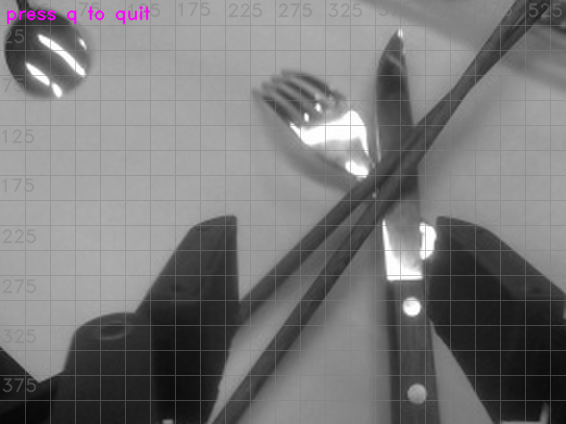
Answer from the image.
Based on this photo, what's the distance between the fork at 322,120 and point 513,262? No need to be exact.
distance from the fork at 322,120 to point 513,262 is roughly 0.11 m
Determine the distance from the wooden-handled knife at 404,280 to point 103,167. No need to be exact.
Between the wooden-handled knife at 404,280 and point 103,167, the distance is 0.13 m.
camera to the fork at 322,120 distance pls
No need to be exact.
The range from the camera to the fork at 322,120 is 0.17 m.
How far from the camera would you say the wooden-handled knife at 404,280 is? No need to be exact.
The image puts the wooden-handled knife at 404,280 at a depth of 0.15 m.
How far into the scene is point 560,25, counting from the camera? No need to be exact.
The estimated depth of point 560,25 from the camera is 0.19 m.
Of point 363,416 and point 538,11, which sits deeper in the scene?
Comparing point 538,11 and point 363,416, the more distant object is point 538,11.
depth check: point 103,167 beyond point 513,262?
yes
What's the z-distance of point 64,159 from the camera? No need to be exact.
The image puts point 64,159 at a depth of 0.20 m.
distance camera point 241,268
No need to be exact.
Measured from the camera, point 241,268 is 0.17 m away.
